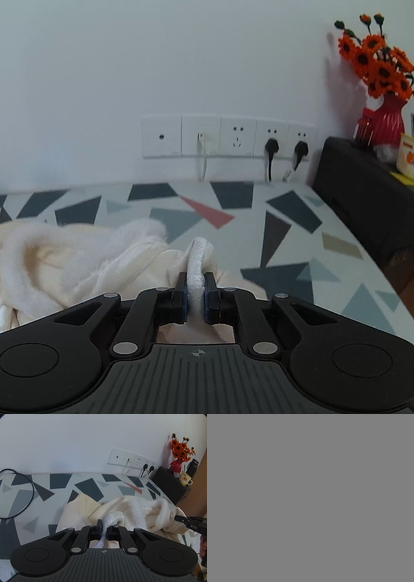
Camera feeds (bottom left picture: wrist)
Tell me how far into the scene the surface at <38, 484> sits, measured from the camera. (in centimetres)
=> 32
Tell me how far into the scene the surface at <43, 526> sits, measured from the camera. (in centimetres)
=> 22
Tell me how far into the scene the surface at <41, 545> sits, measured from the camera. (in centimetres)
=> 6
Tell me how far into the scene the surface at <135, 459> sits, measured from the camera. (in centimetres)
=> 58
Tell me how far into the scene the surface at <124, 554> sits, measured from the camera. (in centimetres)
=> 5
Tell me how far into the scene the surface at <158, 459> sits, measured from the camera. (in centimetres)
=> 67
